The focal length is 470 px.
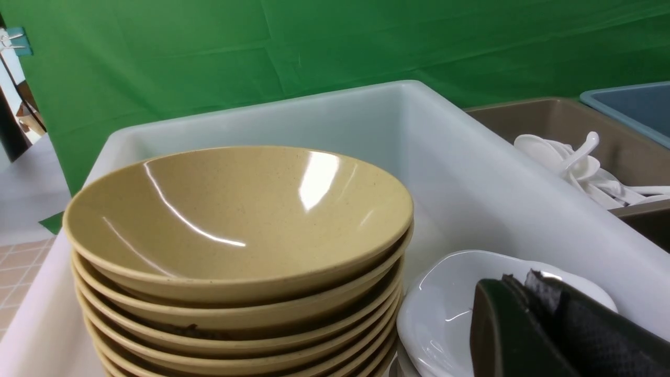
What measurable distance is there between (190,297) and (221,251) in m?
0.157

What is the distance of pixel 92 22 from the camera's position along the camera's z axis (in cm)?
58.7

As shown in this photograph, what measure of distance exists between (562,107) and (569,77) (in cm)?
8.9

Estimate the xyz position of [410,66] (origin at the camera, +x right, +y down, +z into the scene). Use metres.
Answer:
(0.103, -0.179, 0.664)

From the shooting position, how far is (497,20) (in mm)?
651

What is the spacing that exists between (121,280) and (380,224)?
0.546ft

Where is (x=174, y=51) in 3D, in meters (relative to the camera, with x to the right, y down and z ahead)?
(-0.211, -0.185, 0.613)

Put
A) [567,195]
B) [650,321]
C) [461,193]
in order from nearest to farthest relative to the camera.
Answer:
1. [650,321]
2. [567,195]
3. [461,193]

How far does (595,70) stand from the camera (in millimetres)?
712

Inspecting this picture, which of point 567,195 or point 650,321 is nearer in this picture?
point 650,321

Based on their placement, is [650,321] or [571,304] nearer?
[571,304]

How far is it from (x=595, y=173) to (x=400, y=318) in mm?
360

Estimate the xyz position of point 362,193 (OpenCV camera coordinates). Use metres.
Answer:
(0.020, 0.000, 0.367)

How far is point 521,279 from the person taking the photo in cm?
34.1

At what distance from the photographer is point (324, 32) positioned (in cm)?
62.4

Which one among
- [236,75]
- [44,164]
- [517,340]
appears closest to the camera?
[517,340]

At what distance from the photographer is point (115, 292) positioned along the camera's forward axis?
0.243 meters

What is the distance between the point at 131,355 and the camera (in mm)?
255

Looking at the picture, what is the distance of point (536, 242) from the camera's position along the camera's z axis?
1.250 feet

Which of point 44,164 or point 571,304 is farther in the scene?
point 44,164

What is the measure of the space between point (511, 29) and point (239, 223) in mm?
488

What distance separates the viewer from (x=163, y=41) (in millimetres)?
606

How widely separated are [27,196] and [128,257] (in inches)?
25.10
